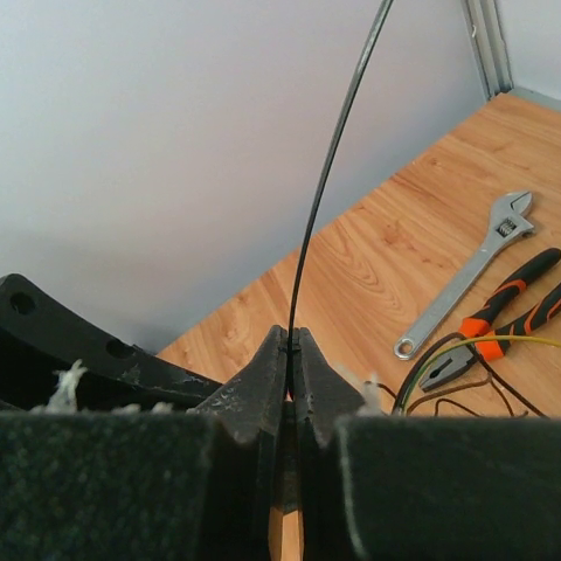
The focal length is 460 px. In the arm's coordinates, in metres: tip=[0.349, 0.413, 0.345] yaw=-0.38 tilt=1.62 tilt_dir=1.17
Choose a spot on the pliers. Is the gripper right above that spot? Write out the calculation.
Pliers: at (454, 362)
Where the gripper would land: (482, 553)
Gap right in the picture ~ 0.020 m (as if seen from straight overhead; perspective puts the point's pixel left of the landing spot)
Gap up in the picture ~ 0.160 m
Picture right, in the arm's axes = (cos(yaw), sin(yaw)) = (cos(-0.38), sin(-0.38)) = (0.929, -0.371)
Picture up, in the arm's axes = (-sin(yaw), cos(yaw)) = (0.371, 0.929)
Move = gap right * picture right + gap up * picture up = 0.020 * (0.929, -0.371) + 0.160 * (0.371, 0.929) = (0.078, 0.141) m
Goal = tip + move = (0.349, 0.413) + (0.078, 0.141) = (0.427, 0.554) m
Distance to move = sqrt(0.078**2 + 0.141**2) = 0.161 m
Lined up (within 0.02 m)? 0.161 >= 0.02, so no
